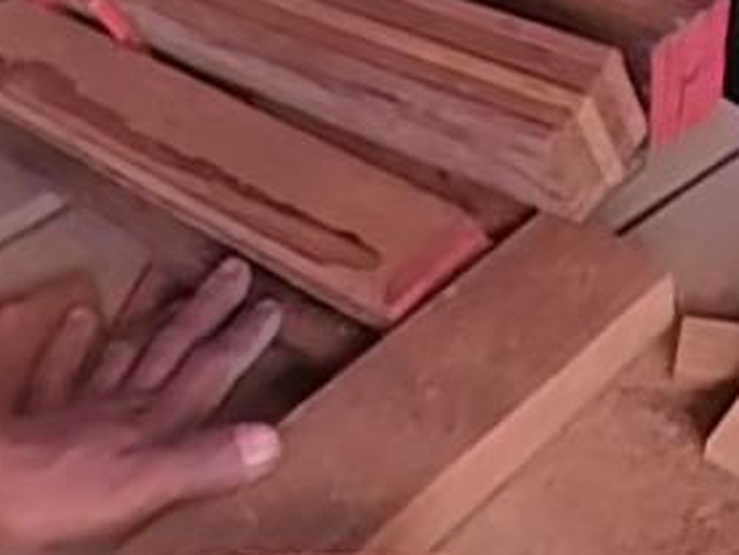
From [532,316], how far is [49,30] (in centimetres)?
31.6

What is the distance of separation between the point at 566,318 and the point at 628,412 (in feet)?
0.16

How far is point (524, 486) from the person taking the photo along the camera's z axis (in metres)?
0.63

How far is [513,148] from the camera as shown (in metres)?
0.63

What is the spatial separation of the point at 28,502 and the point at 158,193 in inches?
7.64

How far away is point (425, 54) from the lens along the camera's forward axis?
65.8 centimetres

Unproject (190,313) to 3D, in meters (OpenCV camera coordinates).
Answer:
(-0.077, 0.015, 0.660)

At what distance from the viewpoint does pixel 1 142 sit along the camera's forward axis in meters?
0.78

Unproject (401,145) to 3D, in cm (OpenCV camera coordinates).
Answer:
(1.5, -6.1, 70.0)

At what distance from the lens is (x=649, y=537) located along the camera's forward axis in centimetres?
60.5

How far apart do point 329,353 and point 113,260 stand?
0.423ft

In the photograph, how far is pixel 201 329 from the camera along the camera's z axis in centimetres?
65.4

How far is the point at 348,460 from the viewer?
1.948 ft

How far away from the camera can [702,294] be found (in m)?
0.68

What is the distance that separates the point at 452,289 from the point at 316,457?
0.320 feet

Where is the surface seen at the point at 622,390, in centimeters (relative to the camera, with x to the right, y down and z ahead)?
(10.8, 4.8, 65.0)

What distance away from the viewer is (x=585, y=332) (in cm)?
62.8
